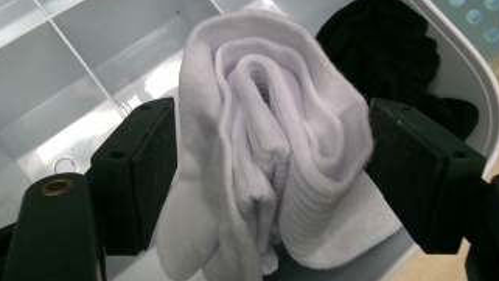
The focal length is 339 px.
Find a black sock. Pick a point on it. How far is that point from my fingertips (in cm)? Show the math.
Where the fingertips would meet: pixel (279, 128), depth ~ 11.2 cm
Black sock: pixel (387, 45), depth ~ 13.8 cm
Forward = object depth - fingertip depth = 13.8 - 11.2 = 2.6 cm
Right of the fingertips ~ 4.7 cm
Down from the fingertips ~ -3.4 cm
Straight-line distance = sqrt(forward**2 + right**2 + down**2) = sqrt(2.6**2 + 4.7**2 + (-3.4)**2) = 6.4 cm
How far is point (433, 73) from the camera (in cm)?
13.5
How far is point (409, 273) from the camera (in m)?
0.19
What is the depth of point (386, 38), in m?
0.14
